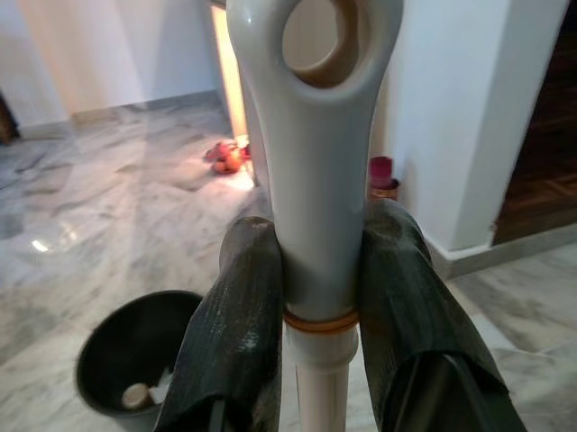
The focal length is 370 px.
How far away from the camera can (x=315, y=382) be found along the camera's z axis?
0.368ft

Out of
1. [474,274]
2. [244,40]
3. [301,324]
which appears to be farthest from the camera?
[474,274]

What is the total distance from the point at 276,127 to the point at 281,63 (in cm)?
1.1

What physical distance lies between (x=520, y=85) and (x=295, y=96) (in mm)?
957

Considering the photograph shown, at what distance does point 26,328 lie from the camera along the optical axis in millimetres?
1078

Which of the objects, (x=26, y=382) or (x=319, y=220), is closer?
(x=319, y=220)

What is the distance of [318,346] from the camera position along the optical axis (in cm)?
9.7

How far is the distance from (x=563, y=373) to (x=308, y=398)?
102.9 centimetres

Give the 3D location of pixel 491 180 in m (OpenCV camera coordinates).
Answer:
(0.519, -0.092, 0.944)

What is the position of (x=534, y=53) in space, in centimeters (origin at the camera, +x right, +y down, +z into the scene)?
(52.7, -35.4, 79.0)

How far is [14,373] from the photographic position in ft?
3.151

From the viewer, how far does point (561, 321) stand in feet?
3.165

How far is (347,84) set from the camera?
63 millimetres

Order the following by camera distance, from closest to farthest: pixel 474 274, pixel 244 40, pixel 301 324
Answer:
pixel 244 40
pixel 301 324
pixel 474 274

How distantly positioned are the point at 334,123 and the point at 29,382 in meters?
1.191

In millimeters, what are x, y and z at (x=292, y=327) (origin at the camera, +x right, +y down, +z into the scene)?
(0, 29, 95)

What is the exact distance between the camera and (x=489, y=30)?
2.596 ft

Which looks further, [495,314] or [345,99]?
[495,314]

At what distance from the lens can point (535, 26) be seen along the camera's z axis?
761 millimetres

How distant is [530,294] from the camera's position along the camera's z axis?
1.043m

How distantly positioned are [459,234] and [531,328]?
29.9 centimetres

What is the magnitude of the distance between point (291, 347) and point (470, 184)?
37.78 inches

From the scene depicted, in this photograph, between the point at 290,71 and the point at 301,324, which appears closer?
the point at 290,71
